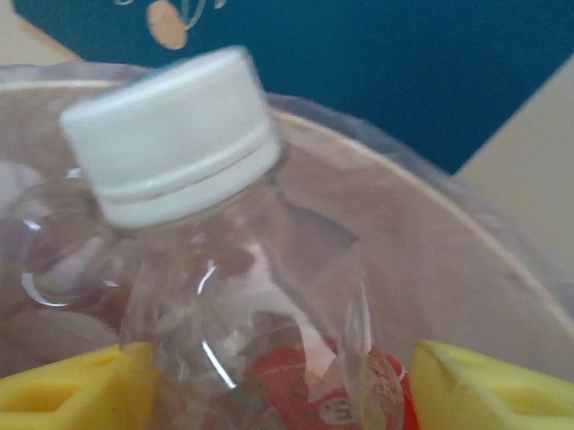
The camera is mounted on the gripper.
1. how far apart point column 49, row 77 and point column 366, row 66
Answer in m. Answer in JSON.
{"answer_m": 0.166}
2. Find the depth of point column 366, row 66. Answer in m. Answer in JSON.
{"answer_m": 0.223}
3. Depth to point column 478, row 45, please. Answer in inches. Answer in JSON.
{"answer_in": 7.4}
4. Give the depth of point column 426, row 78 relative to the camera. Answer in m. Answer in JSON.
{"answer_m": 0.210}
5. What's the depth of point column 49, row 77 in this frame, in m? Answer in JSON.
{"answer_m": 0.113}
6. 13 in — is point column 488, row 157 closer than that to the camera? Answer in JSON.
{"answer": true}
